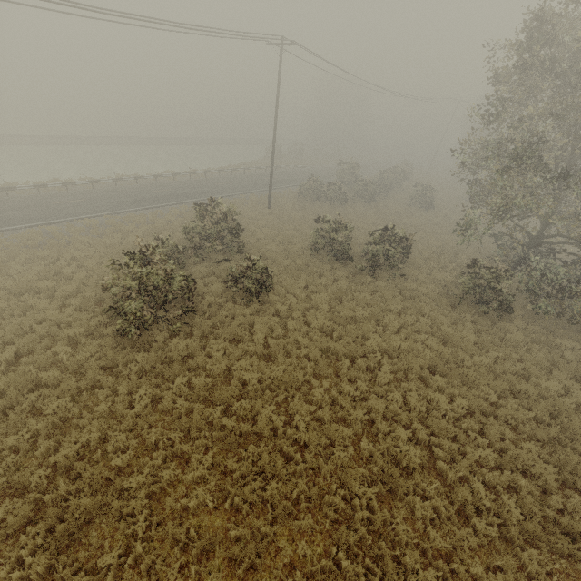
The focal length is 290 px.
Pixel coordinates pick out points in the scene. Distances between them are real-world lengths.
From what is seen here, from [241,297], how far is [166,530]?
30.0 ft

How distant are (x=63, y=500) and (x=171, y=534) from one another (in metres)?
2.83

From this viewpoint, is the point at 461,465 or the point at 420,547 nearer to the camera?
the point at 420,547

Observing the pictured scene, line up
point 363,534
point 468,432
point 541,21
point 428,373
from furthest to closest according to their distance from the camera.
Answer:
point 541,21 > point 428,373 > point 468,432 > point 363,534

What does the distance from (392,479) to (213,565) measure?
4.60 metres

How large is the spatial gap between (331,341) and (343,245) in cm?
728

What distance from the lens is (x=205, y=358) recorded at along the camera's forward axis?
1030cm

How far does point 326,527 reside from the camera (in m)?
6.59

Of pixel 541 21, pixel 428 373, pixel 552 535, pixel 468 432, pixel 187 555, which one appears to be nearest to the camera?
pixel 187 555

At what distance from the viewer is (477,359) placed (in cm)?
1160

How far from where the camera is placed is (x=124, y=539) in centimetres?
630

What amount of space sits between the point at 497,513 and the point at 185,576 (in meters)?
7.58

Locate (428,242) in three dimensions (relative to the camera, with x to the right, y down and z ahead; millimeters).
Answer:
(11021, -3794, 23125)

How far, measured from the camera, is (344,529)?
631cm

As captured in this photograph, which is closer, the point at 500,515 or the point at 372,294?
the point at 500,515

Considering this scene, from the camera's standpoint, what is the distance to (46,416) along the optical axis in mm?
8461

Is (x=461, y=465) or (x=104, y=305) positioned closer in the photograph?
(x=461, y=465)

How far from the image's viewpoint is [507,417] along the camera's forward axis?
9594mm

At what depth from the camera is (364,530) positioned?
6570 mm

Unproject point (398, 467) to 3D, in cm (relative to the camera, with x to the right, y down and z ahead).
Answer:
(273, 450, 737)

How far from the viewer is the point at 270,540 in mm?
6520
